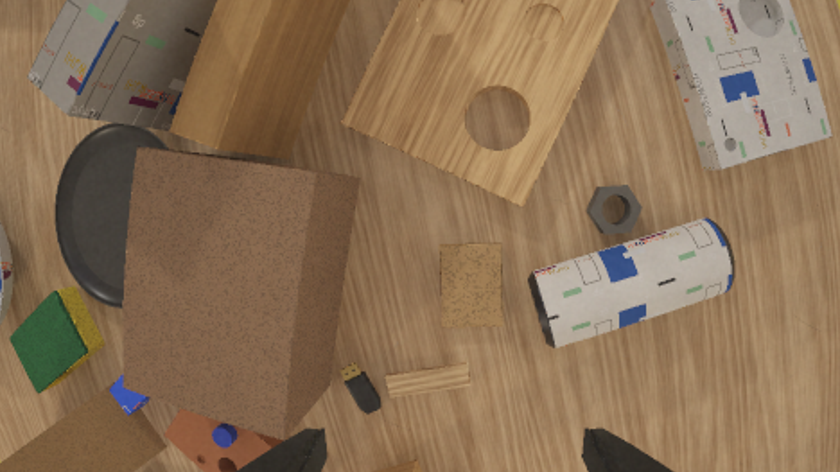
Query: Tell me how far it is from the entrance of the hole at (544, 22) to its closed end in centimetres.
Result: 0.4 centimeters
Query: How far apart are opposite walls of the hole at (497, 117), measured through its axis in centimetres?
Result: 4.4 centimeters
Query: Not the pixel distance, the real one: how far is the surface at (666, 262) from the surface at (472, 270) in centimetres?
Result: 13.0 centimeters
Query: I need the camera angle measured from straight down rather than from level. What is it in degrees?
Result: 9°
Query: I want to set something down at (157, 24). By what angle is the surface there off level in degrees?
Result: 90°
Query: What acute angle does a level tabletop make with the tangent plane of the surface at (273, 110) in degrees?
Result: 90°
